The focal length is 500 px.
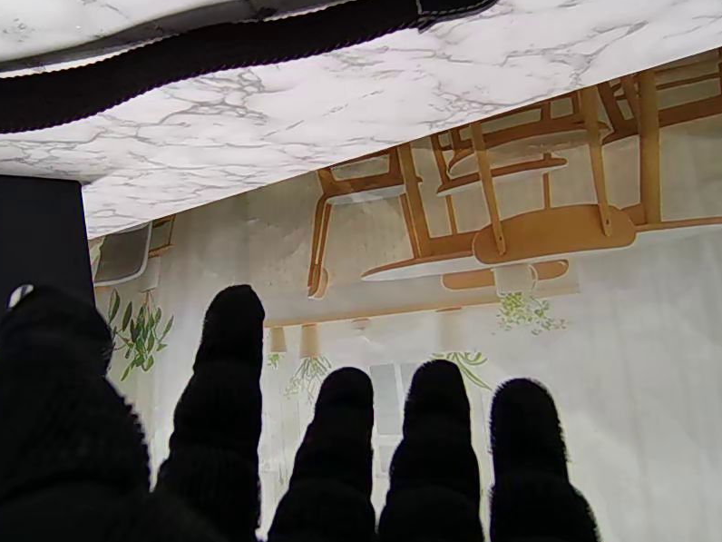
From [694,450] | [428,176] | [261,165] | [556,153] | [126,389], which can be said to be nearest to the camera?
[261,165]

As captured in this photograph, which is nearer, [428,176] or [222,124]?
[222,124]

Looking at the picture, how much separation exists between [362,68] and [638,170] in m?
0.435

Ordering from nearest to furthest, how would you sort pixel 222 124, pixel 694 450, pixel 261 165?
1. pixel 222 124
2. pixel 261 165
3. pixel 694 450

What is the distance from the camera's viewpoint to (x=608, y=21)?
0.307m

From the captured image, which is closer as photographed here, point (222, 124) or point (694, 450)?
point (222, 124)

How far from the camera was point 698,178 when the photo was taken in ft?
1.939

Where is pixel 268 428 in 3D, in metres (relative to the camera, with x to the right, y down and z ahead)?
(-0.142, 0.240, 0.744)

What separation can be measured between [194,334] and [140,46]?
650mm

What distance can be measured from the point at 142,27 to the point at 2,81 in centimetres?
7.5

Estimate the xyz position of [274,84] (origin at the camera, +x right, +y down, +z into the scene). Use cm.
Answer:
(-5.6, -11.9, 31.4)

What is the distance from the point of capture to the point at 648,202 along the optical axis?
1.980 ft

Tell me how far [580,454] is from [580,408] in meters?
0.051

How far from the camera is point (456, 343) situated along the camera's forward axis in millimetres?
654

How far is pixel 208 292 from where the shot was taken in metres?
0.813

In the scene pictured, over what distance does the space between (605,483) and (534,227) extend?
0.302 meters

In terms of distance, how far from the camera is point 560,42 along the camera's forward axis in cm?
32.7

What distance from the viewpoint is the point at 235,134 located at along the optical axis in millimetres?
397

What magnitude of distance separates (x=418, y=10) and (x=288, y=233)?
55.7cm

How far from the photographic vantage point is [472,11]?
0.243 m

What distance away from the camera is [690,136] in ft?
1.961

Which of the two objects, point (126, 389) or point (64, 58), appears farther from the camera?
point (126, 389)

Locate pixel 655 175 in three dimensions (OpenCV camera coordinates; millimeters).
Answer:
(335, -109, 604)
